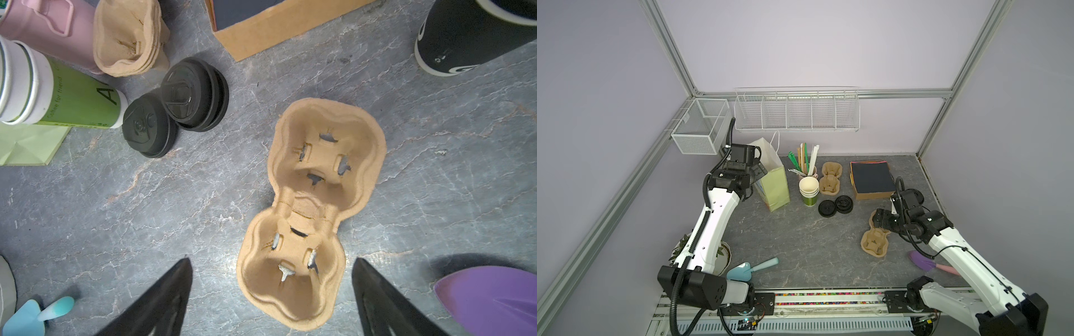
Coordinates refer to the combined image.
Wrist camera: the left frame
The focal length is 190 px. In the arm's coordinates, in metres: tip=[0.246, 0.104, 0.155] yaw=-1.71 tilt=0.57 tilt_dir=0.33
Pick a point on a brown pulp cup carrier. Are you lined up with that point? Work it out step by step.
Brown pulp cup carrier: pixel (313, 209)
Where the gripper would land: (297, 218)
Gap right in the picture: about 0.017 m
Gap up in the picture: about 0.009 m
Picture right, in the arm's axes = (cos(yaw), sin(yaw)) = (cos(-1.71), sin(-1.71)) = (-0.139, -0.990)
Picture up, in the arm's axes = (-sin(yaw), cos(yaw)) = (0.990, -0.139)
Move = gap right * picture right + gap up * picture up = 0.017 * (-0.139, -0.990) + 0.009 * (0.990, -0.139) = (0.007, -0.018) m
Goal = tip + move = (0.246, 0.104) + (0.007, -0.018) = (0.253, 0.086) m
Length of the move = sqrt(0.007^2 + (-0.018)^2) = 0.019 m
Lined up (within 0.02 m)? 0.019 < 0.02, so yes
